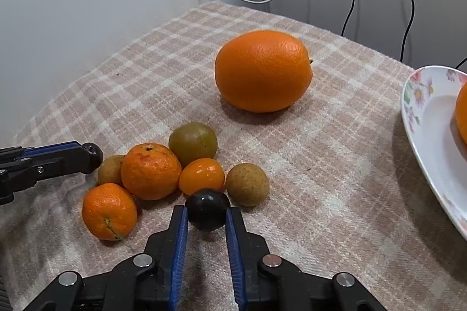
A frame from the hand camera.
If you rotated the image a full 360 degrees, which side of the large speckled orange at pixel <150, 169> would the small brown round fruit at pixel <246, 185> be on, right or left?
A. right
B. left
A
Suppose the picture is reflected across a vertical line. Would the large speckled orange at pixel <150, 169> then sit to the right or left of the small brown round fruit at pixel <246, 185>?
A. right
B. left
A
